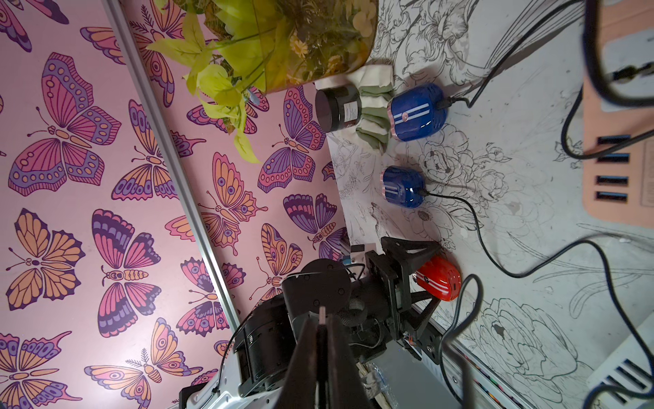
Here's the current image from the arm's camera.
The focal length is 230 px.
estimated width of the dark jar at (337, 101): 80 millimetres.
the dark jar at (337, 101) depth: 380 millimetres.
